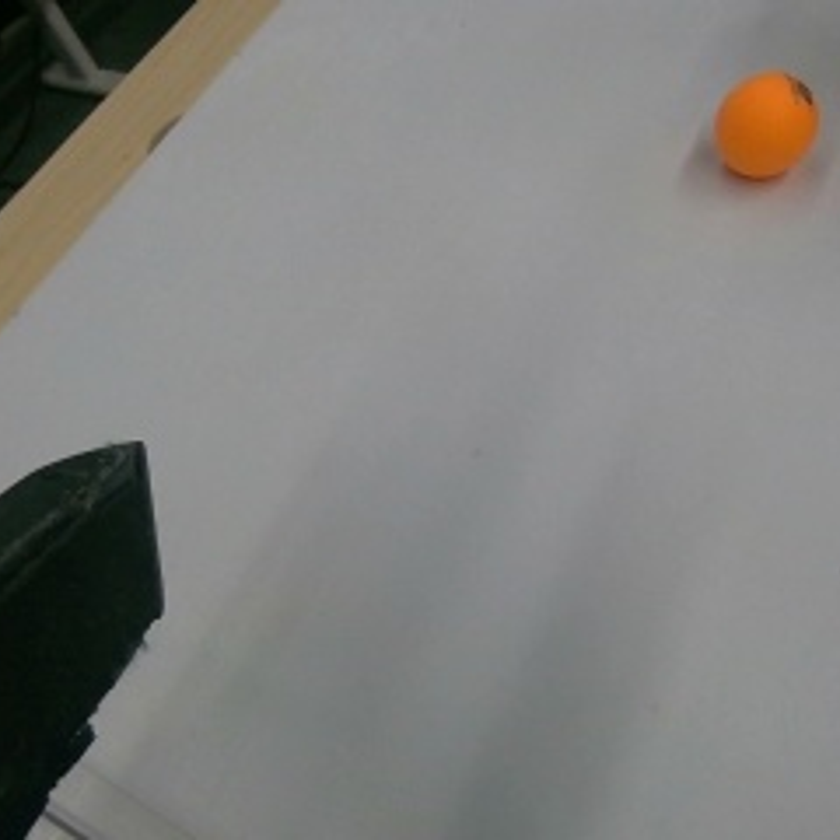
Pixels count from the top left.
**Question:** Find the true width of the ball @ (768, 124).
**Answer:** Around 1.5 inches

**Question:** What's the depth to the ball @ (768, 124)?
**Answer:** Around 11.7 inches

